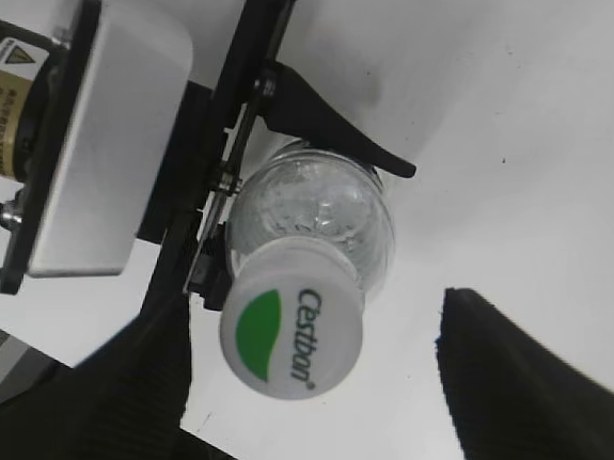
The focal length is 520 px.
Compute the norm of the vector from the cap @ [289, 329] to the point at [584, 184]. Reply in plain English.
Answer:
Around 8.5 in, point to point.
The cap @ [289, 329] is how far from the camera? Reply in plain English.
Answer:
About 4.4 in.
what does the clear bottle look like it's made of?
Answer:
clear plastic
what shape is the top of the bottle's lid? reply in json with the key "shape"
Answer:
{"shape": "round"}
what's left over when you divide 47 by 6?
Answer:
5
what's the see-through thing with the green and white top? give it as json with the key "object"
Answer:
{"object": "bottle"}
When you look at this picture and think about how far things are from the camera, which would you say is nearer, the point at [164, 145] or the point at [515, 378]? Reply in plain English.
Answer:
That would be the point at [515, 378].
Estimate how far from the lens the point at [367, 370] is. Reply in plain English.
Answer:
Roughly 11.9 in from the viewpoint.
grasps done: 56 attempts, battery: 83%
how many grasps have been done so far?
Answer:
56 attempts
